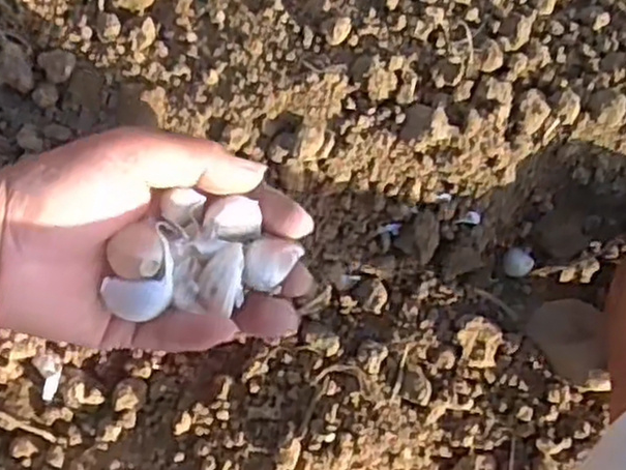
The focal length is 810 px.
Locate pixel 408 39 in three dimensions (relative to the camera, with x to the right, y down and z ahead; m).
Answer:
(0.046, -0.094, 0.390)

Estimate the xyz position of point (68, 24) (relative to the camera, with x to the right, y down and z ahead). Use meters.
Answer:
(-0.117, -0.101, 0.382)

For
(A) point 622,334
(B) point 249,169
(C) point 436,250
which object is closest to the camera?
(B) point 249,169

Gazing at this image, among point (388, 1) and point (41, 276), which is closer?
point (41, 276)

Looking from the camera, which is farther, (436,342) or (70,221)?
(436,342)

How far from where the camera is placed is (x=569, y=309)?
0.428m

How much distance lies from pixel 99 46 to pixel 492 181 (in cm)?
20.0

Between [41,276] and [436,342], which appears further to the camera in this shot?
[436,342]

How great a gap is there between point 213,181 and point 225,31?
10.1 cm

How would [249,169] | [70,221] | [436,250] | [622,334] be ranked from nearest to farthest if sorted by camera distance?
1. [70,221]
2. [249,169]
3. [622,334]
4. [436,250]

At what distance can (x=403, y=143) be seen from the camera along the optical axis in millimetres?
390

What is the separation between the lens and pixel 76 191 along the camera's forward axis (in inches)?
11.33

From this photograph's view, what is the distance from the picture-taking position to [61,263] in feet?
0.972

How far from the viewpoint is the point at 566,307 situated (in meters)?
0.429

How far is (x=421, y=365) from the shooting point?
42.4cm

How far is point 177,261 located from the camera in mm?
316

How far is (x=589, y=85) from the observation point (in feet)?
1.298

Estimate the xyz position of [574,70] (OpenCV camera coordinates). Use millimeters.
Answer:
(128, -80, 399)

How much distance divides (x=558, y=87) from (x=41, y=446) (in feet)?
1.042

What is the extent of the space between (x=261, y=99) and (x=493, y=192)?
124mm

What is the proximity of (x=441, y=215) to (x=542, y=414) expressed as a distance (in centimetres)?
11.5

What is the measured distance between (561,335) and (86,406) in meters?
0.251

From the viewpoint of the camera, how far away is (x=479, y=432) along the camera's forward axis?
16.53 inches
